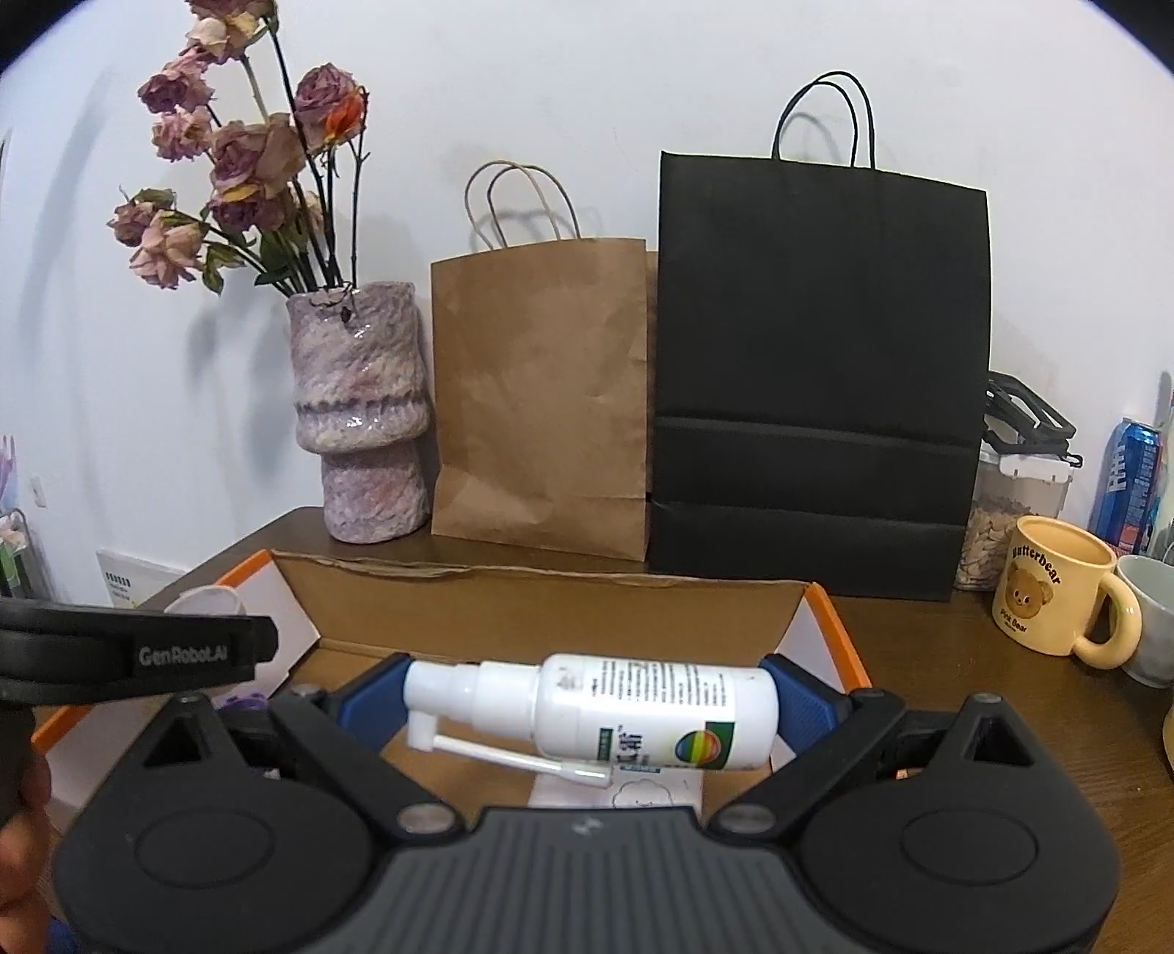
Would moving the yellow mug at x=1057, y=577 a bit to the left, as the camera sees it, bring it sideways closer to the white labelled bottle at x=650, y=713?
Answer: yes
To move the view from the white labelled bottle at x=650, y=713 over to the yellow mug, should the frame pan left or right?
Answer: right
